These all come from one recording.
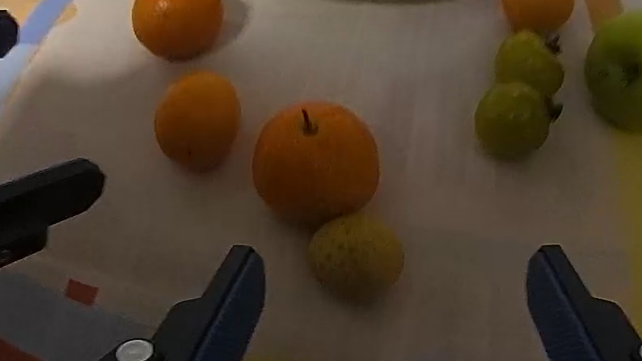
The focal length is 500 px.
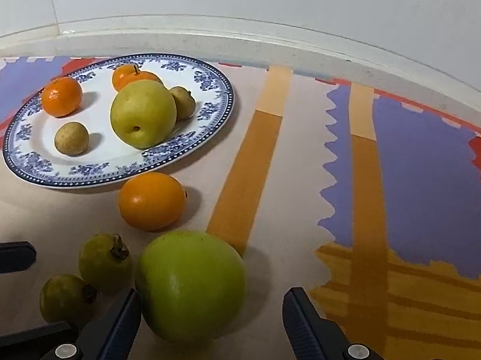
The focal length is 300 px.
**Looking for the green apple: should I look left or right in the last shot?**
left

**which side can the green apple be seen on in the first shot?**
right

